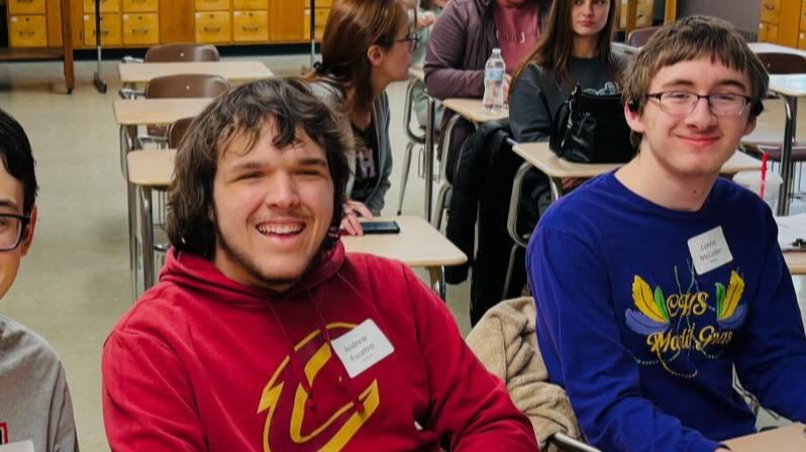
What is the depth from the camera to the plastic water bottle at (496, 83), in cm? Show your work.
Edge pixels: (496, 48), (493, 111)
Physical span parallel to the image plane ~ 24.2 cm
Span in the image = sqrt((496 - 493)**2 + (111 - 48)**2) = 63 px
Focal length ~ 1350 px
Distance = focal length * physical span / span in the image = 1350 * 24.2 / 63 = 518.6 cm
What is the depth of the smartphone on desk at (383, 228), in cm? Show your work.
Edge pixels: (361, 227), (400, 226)
Physical span parallel to the image plane ~ 10.2 cm
Span in the image = sqrt((400 - 361)**2 + (227 - 226)**2) = 39 px
Distance = focal length * physical span / span in the image = 1350 * 10.2 / 39 = 353.1 cm
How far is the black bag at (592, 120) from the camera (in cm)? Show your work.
Edge pixels: (549, 141), (635, 141)
Physical span parallel to the image plane ~ 25.6 cm
Span in the image = 635 - 549 = 86 px
Distance = focal length * physical span / span in the image = 1350 * 25.6 / 86 = 401.9 cm
